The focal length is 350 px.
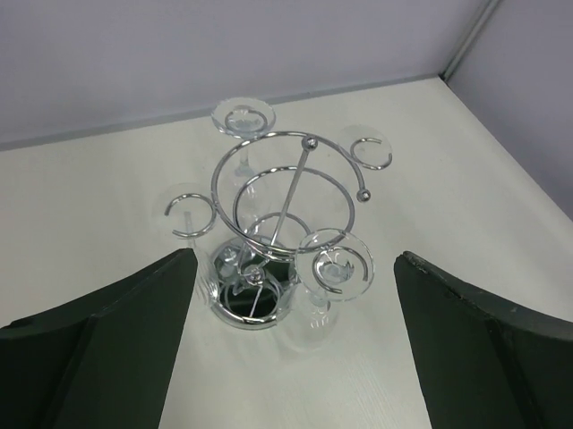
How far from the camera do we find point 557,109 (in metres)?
0.757

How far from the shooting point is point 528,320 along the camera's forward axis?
0.250ft

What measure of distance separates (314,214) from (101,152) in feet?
1.288

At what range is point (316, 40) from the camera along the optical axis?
27.86 inches

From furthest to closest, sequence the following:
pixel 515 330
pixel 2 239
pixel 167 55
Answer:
pixel 167 55 → pixel 2 239 → pixel 515 330

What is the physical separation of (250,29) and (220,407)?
0.608 m

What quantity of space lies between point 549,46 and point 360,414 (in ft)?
2.710

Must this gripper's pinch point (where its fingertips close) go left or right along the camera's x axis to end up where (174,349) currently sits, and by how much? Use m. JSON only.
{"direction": "left", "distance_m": 0.043}

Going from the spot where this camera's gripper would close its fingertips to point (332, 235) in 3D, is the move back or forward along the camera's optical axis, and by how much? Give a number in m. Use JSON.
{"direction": "forward", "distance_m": 0.173}

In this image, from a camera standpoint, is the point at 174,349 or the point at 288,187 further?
the point at 288,187

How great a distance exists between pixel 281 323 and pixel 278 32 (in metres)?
0.523

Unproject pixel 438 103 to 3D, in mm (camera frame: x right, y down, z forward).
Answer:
(369, -281, 873)

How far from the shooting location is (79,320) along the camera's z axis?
0.075 metres

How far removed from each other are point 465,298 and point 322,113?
28.43 inches

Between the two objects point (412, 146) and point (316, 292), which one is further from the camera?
point (412, 146)

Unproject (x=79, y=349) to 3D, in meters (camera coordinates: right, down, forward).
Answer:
(-0.044, 0.028, 0.072)

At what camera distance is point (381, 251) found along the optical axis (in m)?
0.607

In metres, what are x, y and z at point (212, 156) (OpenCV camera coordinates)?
(-0.146, -0.109, 0.651)

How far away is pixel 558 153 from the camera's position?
778 mm

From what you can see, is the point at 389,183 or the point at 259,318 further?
the point at 389,183

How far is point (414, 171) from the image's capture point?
2.384 ft

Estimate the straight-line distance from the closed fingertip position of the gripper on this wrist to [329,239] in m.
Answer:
0.174

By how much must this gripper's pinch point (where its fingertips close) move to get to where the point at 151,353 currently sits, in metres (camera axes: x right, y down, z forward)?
(-0.044, 0.023, -0.043)

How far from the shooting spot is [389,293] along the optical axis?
56.6 cm

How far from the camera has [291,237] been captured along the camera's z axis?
1.929 ft

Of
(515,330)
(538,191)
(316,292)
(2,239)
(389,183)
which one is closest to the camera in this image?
(515,330)

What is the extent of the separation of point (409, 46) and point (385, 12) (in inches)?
5.77
